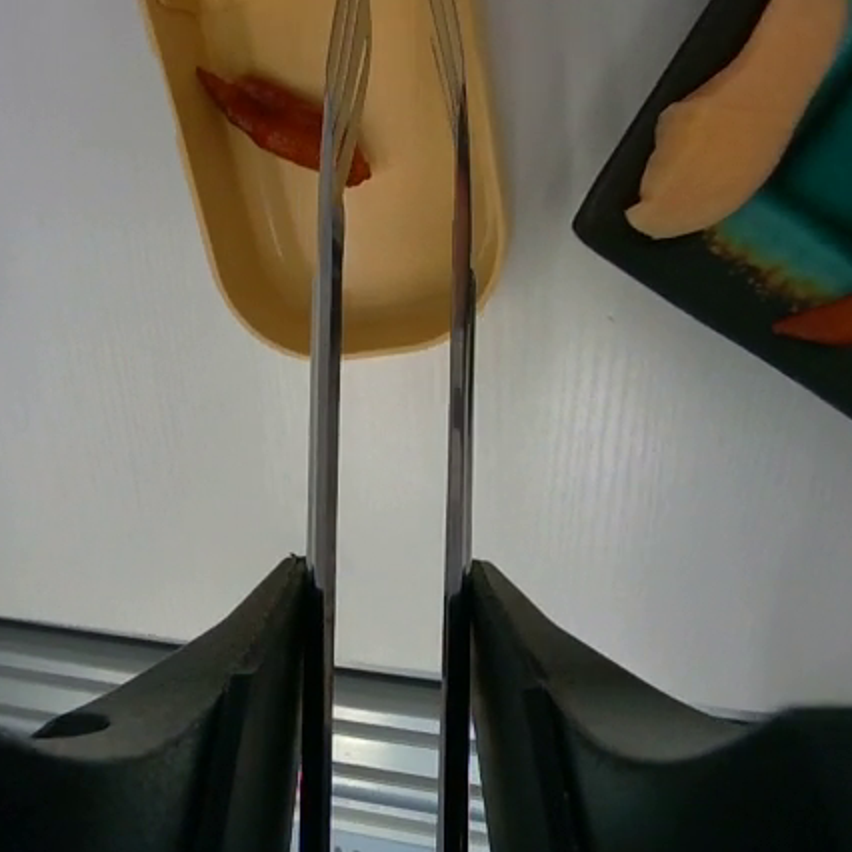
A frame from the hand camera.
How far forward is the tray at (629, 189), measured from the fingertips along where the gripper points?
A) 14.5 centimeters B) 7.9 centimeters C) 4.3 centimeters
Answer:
A
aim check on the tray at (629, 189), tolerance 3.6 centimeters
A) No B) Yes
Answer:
A
